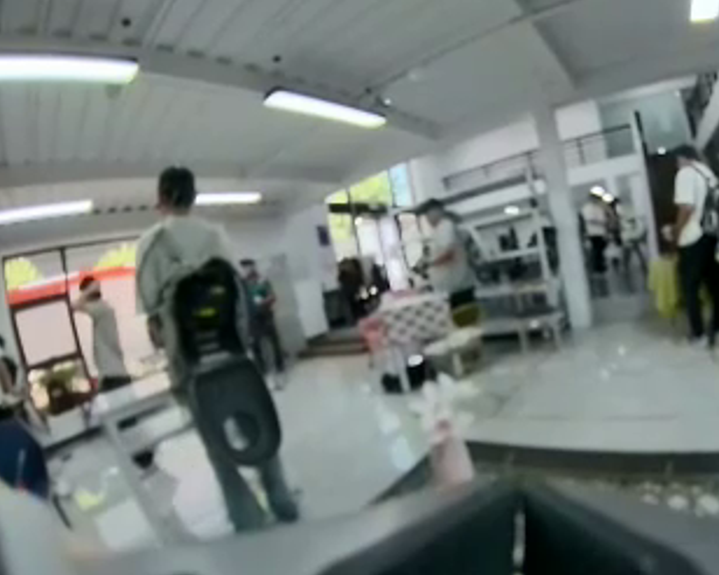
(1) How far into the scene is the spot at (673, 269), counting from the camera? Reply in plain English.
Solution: I'd say 200 centimeters.
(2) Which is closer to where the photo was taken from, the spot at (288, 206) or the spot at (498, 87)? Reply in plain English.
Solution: The spot at (498, 87), by the look of it.
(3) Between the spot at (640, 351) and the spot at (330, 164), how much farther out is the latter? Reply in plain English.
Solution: By about 317 centimeters.
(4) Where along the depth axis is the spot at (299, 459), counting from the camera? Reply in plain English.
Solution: 240 centimeters or so.
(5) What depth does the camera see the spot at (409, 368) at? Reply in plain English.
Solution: Roughly 298 centimeters.
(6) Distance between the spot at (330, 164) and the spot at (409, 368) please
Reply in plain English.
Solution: Somewhere around 343 centimeters.
